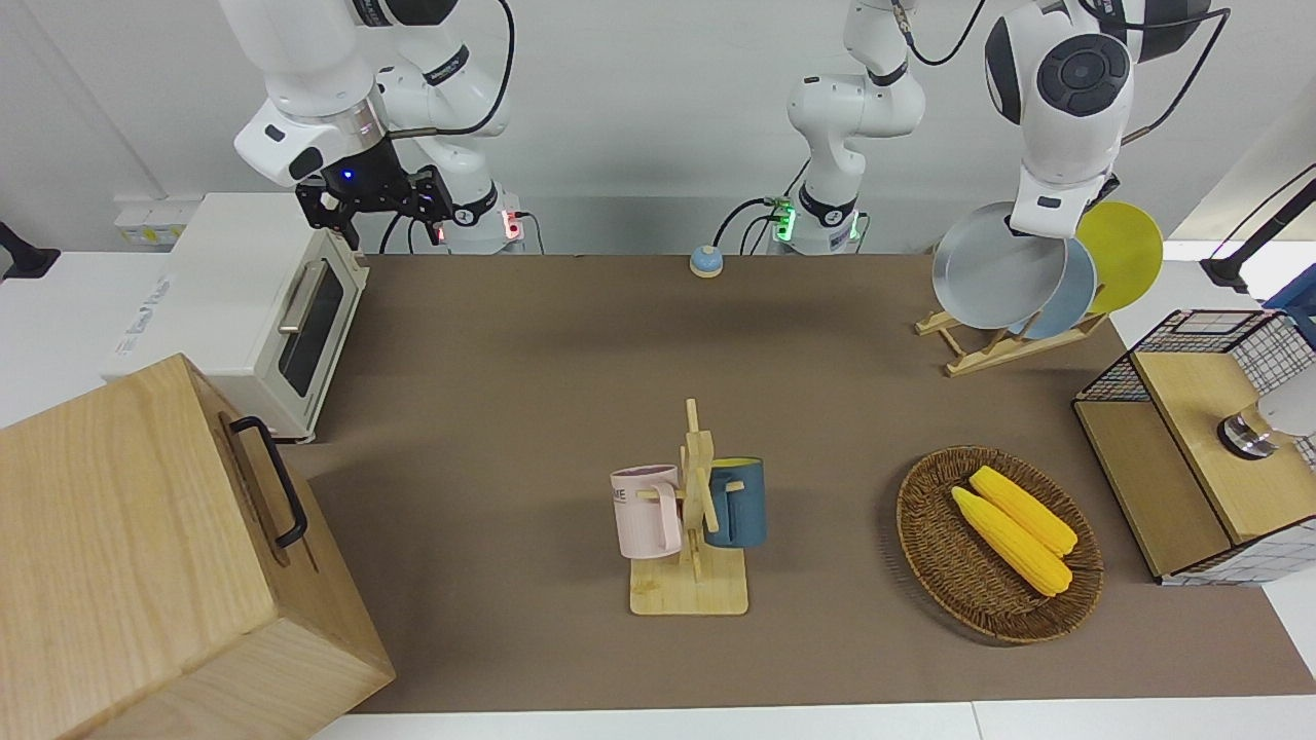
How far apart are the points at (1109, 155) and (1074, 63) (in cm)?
12.9
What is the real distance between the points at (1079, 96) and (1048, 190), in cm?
14.3
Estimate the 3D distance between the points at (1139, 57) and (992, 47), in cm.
13.1
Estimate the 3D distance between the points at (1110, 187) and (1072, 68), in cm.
28.3
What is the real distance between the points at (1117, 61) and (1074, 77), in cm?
3.2
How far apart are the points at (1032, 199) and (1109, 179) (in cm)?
16.3
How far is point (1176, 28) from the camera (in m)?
0.58
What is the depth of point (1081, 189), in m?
0.67
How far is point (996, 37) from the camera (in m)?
0.64
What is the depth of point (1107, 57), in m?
0.55
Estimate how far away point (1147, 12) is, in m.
0.58
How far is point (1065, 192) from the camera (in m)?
0.68
